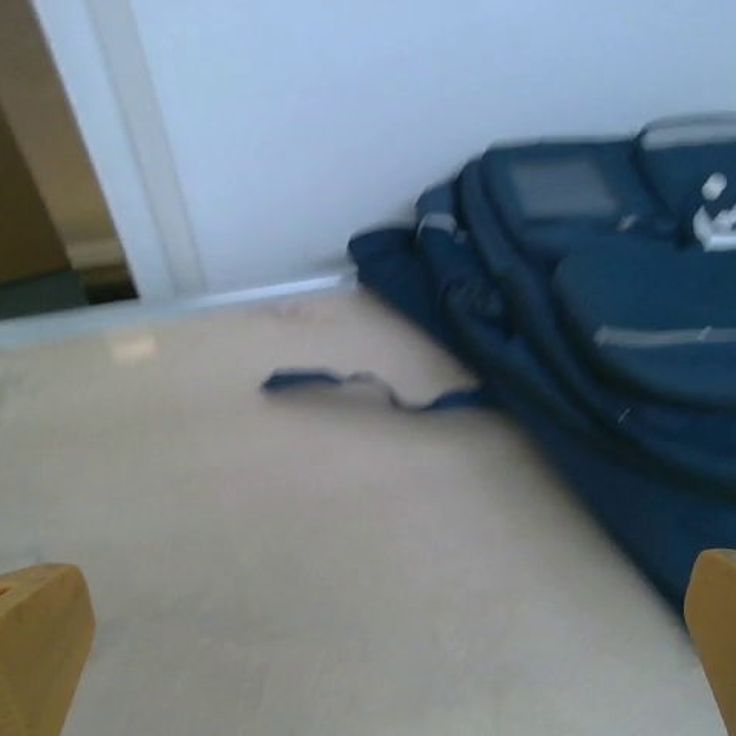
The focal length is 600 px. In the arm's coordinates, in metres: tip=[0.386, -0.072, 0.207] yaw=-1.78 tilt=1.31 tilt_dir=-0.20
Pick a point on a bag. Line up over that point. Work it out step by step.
Bag: pixel (690, 353)
Going straight down, the gripper lands: below the image
Offset right in the image ≈ 0.158 m
Offset up in the image ≈ 0.194 m
Image right, in the arm's axes = (cos(yaw), sin(yaw)) = (cos(-1.78), sin(-1.78)) = (-0.208, -0.978)
Image up, in the arm's axes = (-sin(yaw), cos(yaw)) = (0.978, -0.208)
Move = offset right × image right + offset up × image up = 0.158 × (-0.208, -0.978) + 0.194 × (0.978, -0.208) = (0.157, -0.195) m
New position = tip + move = (0.386, -0.072) + (0.157, -0.195) = (0.543, -0.267) m
Length of the move = √(0.157² + (-0.195)²) = 0.250 m
Lined up before moving (within 0.02 m)? 0.250 ≥ 0.02, so no
